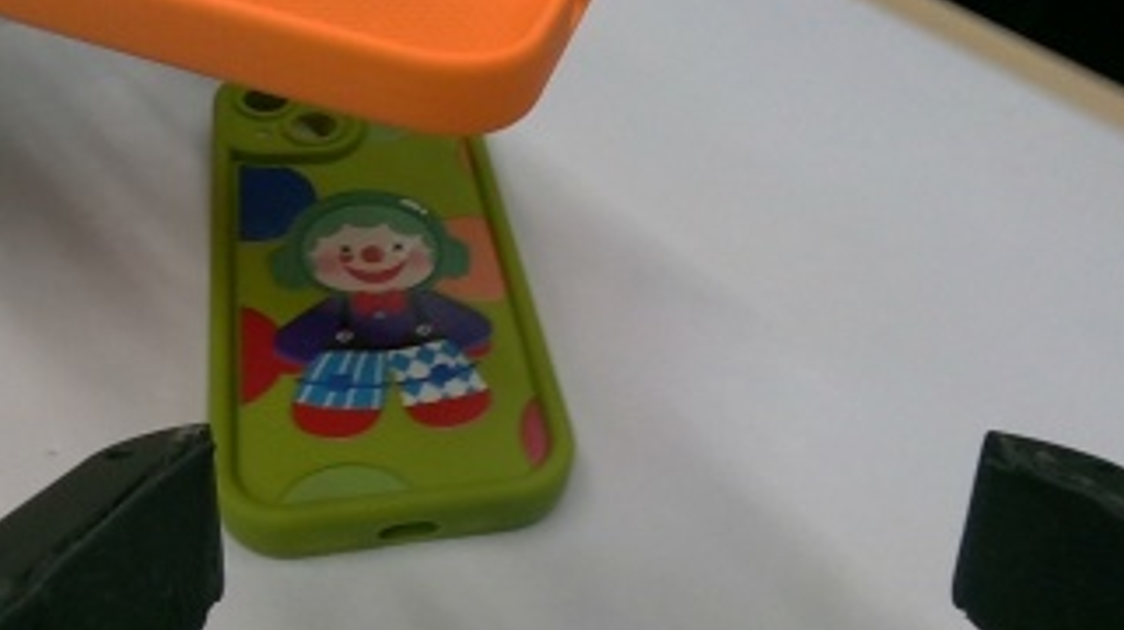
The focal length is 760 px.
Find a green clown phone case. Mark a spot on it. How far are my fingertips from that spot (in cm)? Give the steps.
Where the fingertips would meet: at (571, 436), depth ≈ 11.2 cm
Green clown phone case: at (390, 418), depth ≈ 16.3 cm
Forward = object depth - fingertip depth = 16.3 - 11.2 = 5.1 cm
Right of the fingertips ≈ -3.5 cm
Down from the fingertips ≈ -0.1 cm
Total distance = √(forward² + right² + down²) = √(5.1² + (-3.5)² + (-0.1)²) = 6.2 cm
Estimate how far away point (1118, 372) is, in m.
0.215
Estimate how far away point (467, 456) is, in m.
0.159
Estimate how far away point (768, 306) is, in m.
0.213
